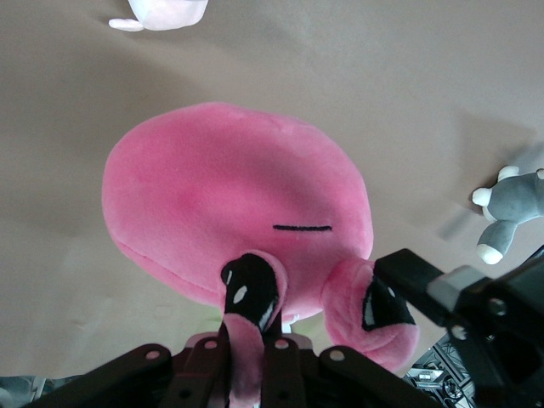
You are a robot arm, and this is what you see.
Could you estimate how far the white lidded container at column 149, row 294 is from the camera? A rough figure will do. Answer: The camera can't see the white lidded container from here.
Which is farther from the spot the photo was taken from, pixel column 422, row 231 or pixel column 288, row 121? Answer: Pixel column 422, row 231
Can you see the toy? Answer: Yes
